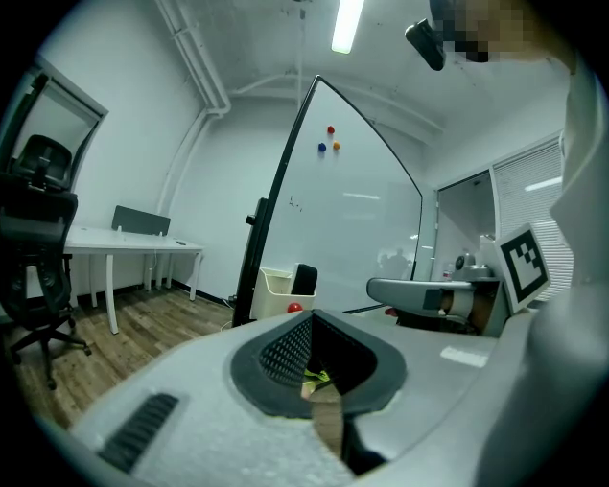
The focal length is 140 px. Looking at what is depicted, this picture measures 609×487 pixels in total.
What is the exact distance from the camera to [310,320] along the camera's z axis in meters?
0.096

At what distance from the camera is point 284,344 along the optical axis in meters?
0.069

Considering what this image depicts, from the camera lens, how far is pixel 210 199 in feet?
5.709

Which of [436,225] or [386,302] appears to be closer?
[386,302]

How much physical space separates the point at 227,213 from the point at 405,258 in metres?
1.986

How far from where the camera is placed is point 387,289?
0.119 meters

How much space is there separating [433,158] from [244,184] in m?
3.016

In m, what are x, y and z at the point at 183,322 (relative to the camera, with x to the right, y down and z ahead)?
(-1.258, 0.827, 1.151)

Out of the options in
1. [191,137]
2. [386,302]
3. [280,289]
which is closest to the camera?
[386,302]

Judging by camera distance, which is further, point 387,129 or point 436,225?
point 387,129

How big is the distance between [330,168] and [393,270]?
0.698 meters

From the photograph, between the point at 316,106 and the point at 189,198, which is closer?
the point at 316,106

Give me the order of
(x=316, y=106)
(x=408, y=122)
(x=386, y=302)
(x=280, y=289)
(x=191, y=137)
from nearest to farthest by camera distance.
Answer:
(x=386, y=302), (x=280, y=289), (x=316, y=106), (x=191, y=137), (x=408, y=122)

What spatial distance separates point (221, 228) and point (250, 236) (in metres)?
1.745

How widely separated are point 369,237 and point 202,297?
2237 millimetres

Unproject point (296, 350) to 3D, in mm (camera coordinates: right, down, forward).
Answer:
(-5, 68, 80)

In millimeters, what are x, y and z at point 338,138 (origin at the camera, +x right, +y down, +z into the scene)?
(120, -381, 449)

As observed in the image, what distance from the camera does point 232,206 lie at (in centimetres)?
177.2

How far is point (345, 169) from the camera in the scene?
1.576 feet

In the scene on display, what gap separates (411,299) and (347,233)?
424mm

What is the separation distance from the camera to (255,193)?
5.897 feet

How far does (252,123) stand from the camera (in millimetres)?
1768

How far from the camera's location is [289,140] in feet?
1.179
